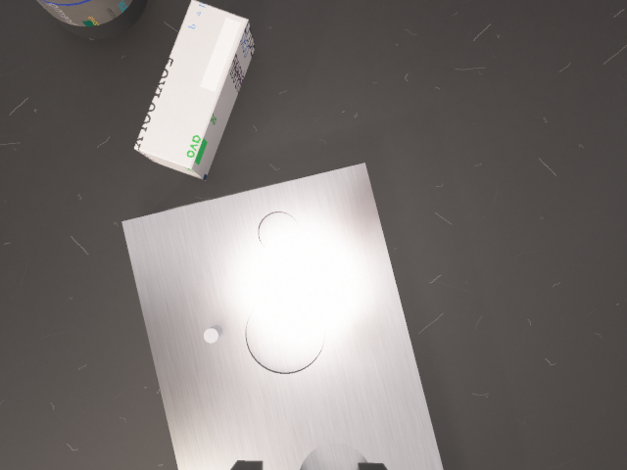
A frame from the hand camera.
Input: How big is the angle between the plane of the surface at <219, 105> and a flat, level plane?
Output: 89°.
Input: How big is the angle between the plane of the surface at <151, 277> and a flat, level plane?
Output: 0°.
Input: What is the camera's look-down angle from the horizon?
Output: 87°.
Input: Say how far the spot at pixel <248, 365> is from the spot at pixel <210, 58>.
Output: 0.15m.
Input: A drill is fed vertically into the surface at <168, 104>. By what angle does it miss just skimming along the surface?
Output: 90°.
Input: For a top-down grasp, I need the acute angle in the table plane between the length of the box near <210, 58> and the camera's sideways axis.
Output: 70°.
